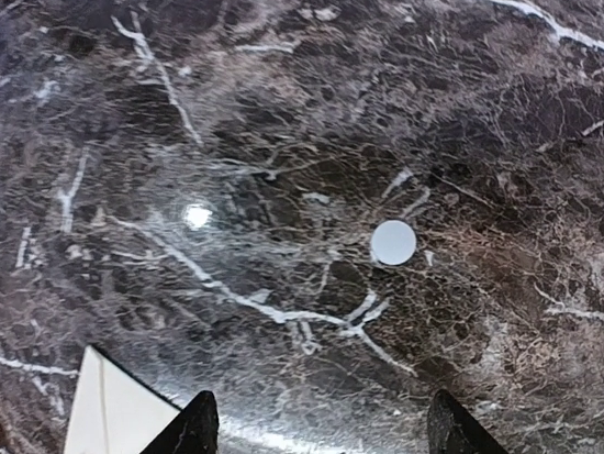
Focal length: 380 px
The range from the camera to the small white cap is 0.21 m.
To line the gripper up with the small white cap, it needs to move 0.04 m right.
